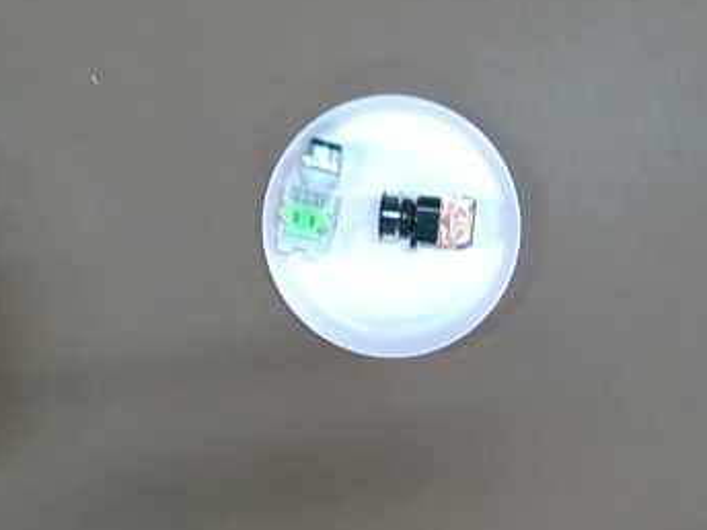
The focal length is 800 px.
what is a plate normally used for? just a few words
holding or serving food
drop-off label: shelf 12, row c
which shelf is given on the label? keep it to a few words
shelf 12
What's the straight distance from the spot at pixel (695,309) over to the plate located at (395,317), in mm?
220 millimeters
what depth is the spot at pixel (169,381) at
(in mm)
621 millimeters
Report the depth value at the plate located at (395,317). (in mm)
591 millimeters
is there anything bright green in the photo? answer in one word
yes
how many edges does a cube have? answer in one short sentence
a cube has twelve edges.
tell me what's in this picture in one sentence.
a round white plate on a plain brownish-grey surface holds a clear and green plastic part on the left and a black part with a coppery end on the right.
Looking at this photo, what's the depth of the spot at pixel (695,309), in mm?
560 millimeters
